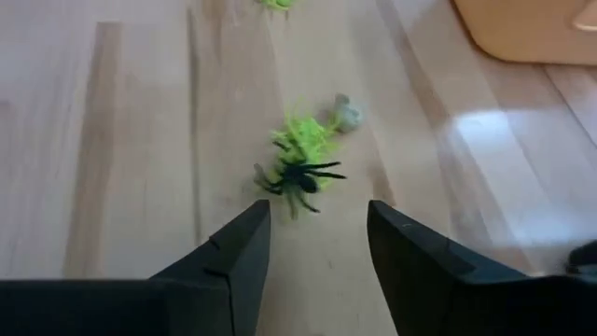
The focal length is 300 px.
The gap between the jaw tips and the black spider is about 3 cm.
